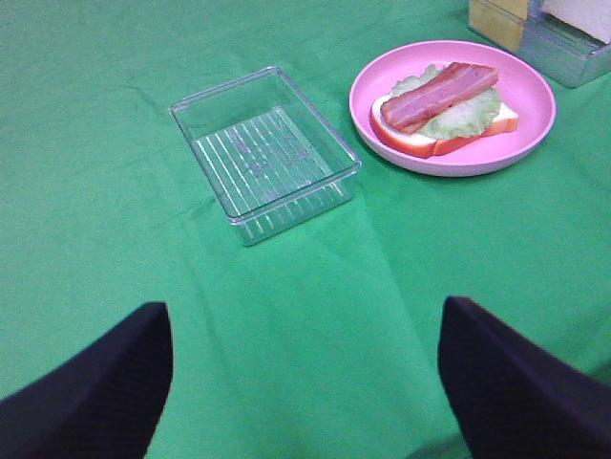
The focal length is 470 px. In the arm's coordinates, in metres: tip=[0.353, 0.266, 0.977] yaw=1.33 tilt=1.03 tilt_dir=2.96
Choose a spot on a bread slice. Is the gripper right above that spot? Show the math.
Bread slice: pixel (418, 145)
Where the gripper would land: below the picture
Error right in the picture ≈ 0.100 m
Error up in the picture ≈ 0.294 m
Picture right, in the arm's axes = (cos(yaw), sin(yaw)) = (cos(1.33), sin(1.33)) = (0.238, 0.971)
Picture up, in the arm's axes = (-sin(yaw), cos(yaw)) = (-0.971, 0.238)
Move = error right × picture right + error up × picture up = 0.100 × (0.238, 0.971) + 0.294 × (-0.971, 0.238) = (-0.262, 0.167) m
New position = tip + move = (0.353, 0.266) + (-0.262, 0.167) = (0.091, 0.433) m
Distance to move = √((-0.262)² + 0.167²) = 0.311 m
Lined up (within 0.02 m)? 0.311 ≥ 0.02, so no
